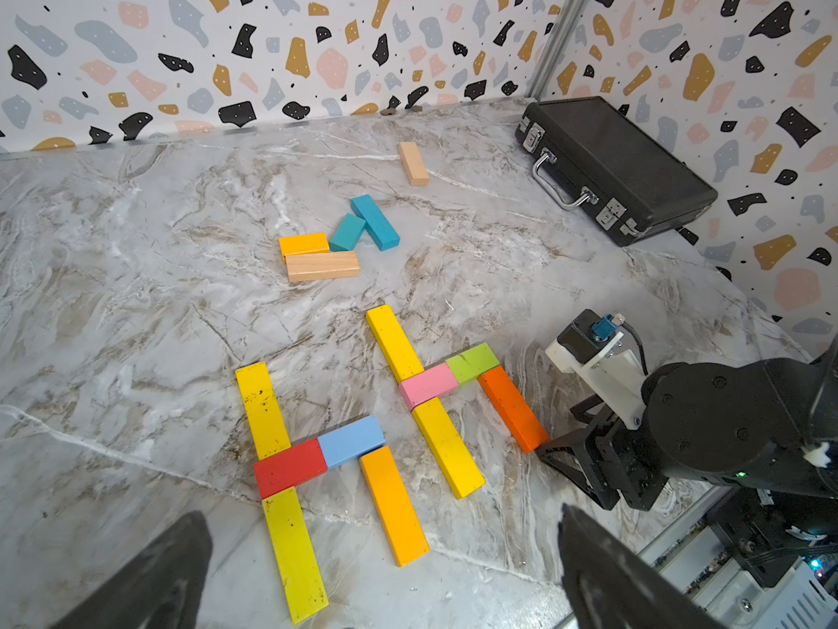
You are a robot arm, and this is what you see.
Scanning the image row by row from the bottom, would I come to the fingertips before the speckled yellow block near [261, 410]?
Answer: yes
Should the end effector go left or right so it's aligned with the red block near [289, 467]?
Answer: left
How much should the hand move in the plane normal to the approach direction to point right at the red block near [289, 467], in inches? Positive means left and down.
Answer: [3.3, 6.2]
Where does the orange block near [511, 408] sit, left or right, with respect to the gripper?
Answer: right
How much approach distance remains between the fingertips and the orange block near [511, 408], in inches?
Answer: 9.5
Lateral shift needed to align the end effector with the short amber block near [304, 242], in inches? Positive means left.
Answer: 3.9
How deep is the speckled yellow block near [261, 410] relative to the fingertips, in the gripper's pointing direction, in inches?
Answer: 8.0
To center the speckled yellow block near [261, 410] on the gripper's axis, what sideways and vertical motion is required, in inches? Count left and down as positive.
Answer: [4.6, 5.1]
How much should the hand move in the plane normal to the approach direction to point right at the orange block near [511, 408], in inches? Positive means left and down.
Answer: [-5.5, 6.2]
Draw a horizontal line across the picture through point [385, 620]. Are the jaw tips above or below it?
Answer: above
